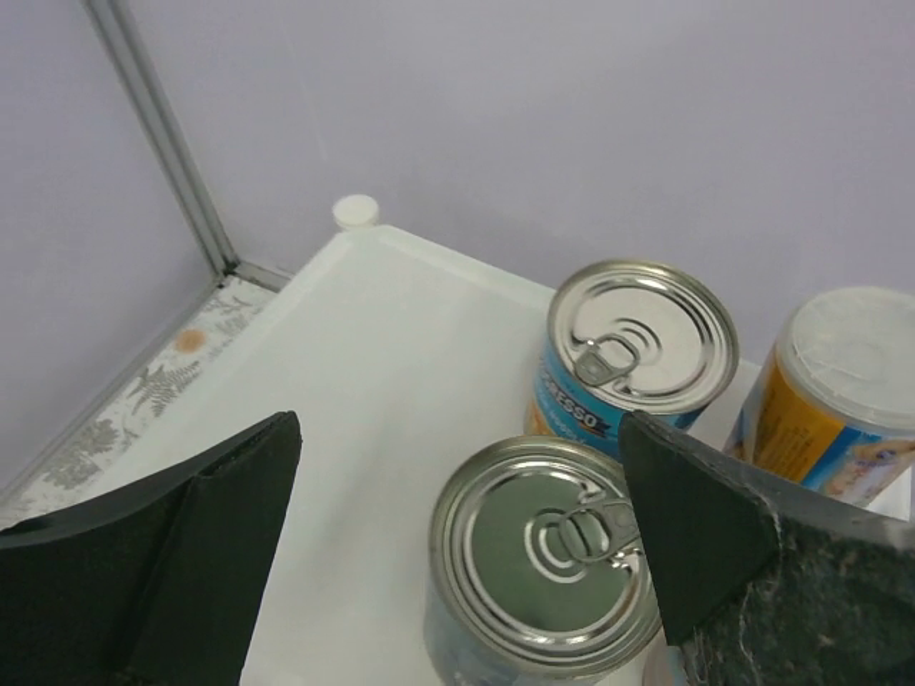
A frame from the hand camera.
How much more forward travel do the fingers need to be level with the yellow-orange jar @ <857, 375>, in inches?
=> 1.6 in
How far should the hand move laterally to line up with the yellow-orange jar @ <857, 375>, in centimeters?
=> right 14.4 cm
